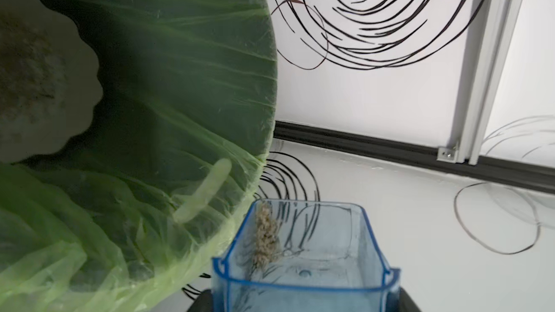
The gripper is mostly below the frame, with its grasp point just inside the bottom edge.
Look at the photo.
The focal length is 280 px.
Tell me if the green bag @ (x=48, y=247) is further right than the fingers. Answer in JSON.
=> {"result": false}
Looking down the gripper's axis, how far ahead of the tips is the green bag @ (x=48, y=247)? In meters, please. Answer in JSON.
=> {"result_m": 0.022}
